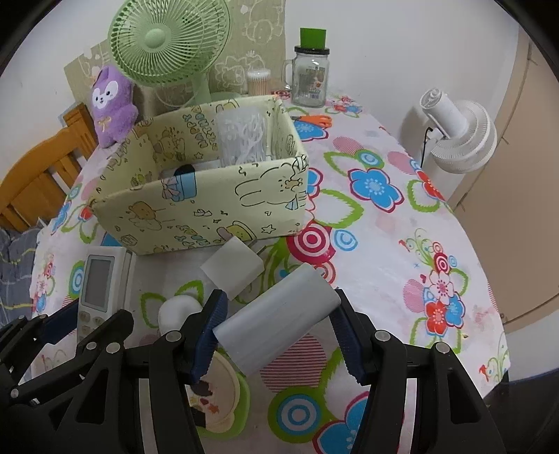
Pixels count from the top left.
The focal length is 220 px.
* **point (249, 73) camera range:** 14.8 inches
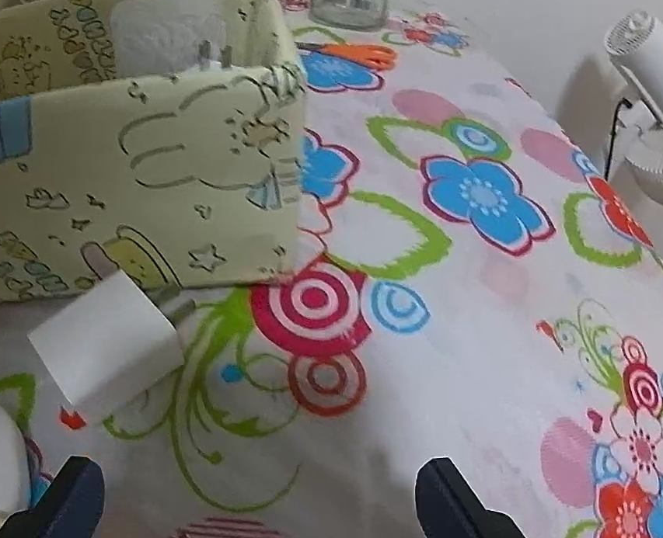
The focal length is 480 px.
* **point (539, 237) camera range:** 9.9 inches
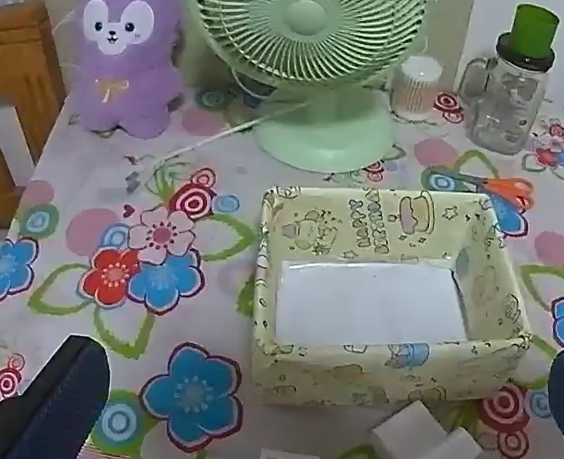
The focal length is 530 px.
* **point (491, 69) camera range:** 22.6 inches
